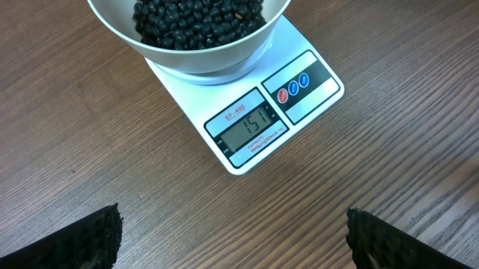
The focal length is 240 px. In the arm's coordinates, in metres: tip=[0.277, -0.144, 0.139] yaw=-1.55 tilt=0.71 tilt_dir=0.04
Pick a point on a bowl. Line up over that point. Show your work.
Bowl: pixel (205, 60)
Going straight down, the gripper lands at: (241, 207)
Offset right in the picture ≈ -0.027 m
Offset up in the picture ≈ 0.108 m
Picture right, in the arm's axes = (cos(yaw), sin(yaw)) = (cos(-1.55), sin(-1.55)) = (0.021, -1.000)
Picture up, in the arm's axes = (-sin(yaw), cos(yaw)) = (1.000, 0.021)
Move = offset right × picture right + offset up × picture up = -0.027 × (0.021, -1.000) + 0.108 × (1.000, 0.021) = (0.107, 0.029) m
Goal = tip + move = (0.277, -0.144) + (0.107, 0.029) = (0.384, -0.115) m
Distance to move = √(0.107² + 0.029²) = 0.111 m
Lined up before the move (within 0.02 m)? 0.111 ≥ 0.02, so no
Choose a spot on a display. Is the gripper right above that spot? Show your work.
Display: pixel (255, 122)
Going straight down, the gripper lands at: (241, 207)
Offset right in the picture ≈ 0.014 m
Offset up in the picture ≈ 0.082 m
Picture right, in the arm's axes = (cos(yaw), sin(yaw)) = (cos(-1.55), sin(-1.55)) = (0.021, -1.000)
Picture up, in the arm's axes = (-sin(yaw), cos(yaw)) = (1.000, 0.021)
Move = offset right × picture right + offset up × picture up = 0.014 × (0.021, -1.000) + 0.082 × (1.000, 0.021) = (0.082, -0.012) m
Goal = tip + move = (0.277, -0.144) + (0.082, -0.012) = (0.359, -0.156) m
Distance to move = √(0.082² + (-0.012)²) = 0.083 m
Lined up (within 0.02 m)? 0.083 ≥ 0.02, so no
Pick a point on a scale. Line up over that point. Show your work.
Scale: pixel (250, 104)
Going straight down, the gripper lands at: (241, 207)
Offset right in the picture ≈ 0.009 m
Offset up in the picture ≈ 0.101 m
Picture right, in the arm's axes = (cos(yaw), sin(yaw)) = (cos(-1.55), sin(-1.55)) = (0.021, -1.000)
Picture up, in the arm's axes = (-sin(yaw), cos(yaw)) = (1.000, 0.021)
Move = offset right × picture right + offset up × picture up = 0.009 × (0.021, -1.000) + 0.101 × (1.000, 0.021) = (0.101, -0.007) m
Goal = tip + move = (0.277, -0.144) + (0.101, -0.007) = (0.378, -0.151) m
Distance to move = √(0.101² + (-0.007)²) = 0.101 m
Lined up before the move (within 0.02 m)? 0.101 ≥ 0.02, so no
